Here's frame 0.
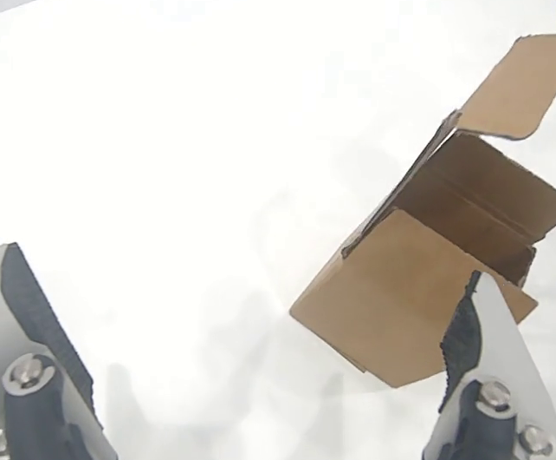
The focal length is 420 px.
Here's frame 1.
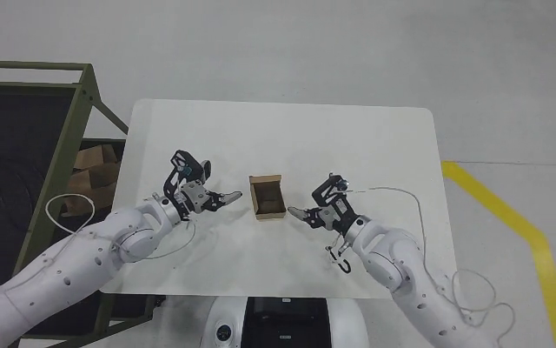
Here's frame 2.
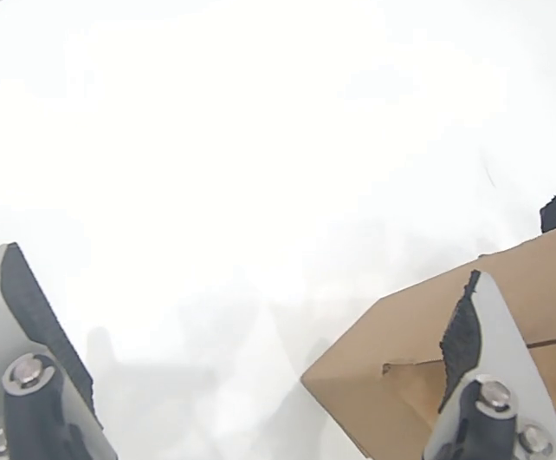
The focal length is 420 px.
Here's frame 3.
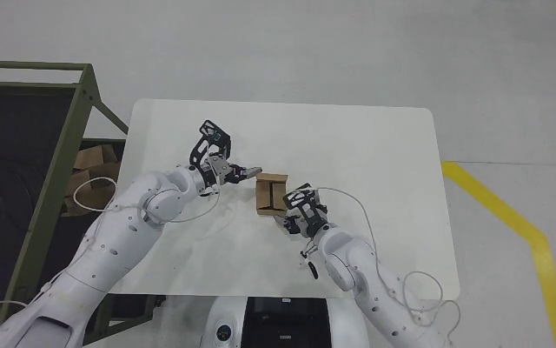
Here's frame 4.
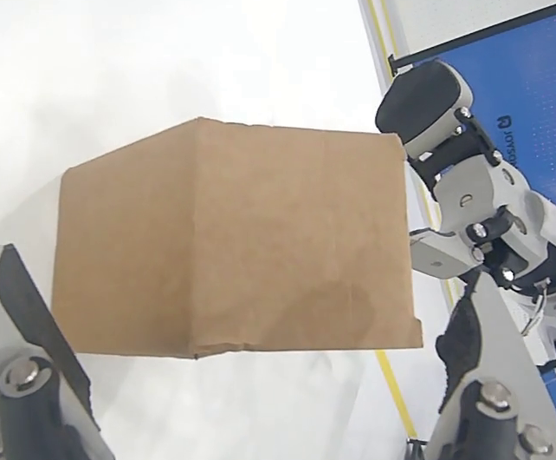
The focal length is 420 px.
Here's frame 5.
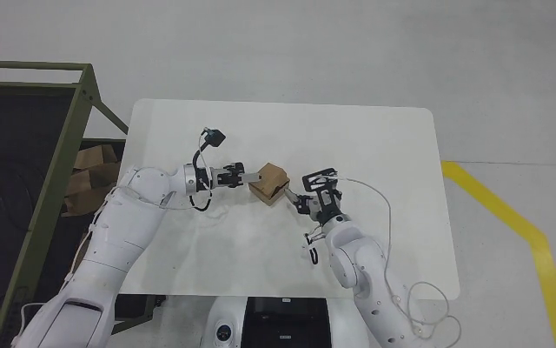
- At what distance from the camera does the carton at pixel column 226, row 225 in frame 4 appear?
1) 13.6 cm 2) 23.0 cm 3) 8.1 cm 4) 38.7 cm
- 1
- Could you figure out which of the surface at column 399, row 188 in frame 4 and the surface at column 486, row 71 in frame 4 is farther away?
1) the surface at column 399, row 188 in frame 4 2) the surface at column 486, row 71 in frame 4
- 2
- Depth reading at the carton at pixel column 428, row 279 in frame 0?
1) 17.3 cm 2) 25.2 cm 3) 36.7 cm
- 1
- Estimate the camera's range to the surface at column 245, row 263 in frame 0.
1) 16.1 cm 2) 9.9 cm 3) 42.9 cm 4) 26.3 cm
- 4
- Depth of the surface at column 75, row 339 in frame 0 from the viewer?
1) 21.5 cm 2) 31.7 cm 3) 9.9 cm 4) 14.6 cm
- 1
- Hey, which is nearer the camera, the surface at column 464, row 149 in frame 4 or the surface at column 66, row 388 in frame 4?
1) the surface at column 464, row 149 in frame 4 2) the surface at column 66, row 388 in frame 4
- 2
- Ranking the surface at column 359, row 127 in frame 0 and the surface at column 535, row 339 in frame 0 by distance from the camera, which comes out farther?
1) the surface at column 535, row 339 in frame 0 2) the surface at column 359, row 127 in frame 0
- 2
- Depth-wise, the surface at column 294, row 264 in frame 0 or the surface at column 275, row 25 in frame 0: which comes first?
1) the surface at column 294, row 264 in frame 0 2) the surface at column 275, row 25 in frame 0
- 1
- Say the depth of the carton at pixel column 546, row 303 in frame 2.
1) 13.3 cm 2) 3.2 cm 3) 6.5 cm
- 1
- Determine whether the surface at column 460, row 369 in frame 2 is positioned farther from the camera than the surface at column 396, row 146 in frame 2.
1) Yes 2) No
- 2
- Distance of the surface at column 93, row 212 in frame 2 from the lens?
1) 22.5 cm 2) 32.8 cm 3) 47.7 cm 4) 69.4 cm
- 1
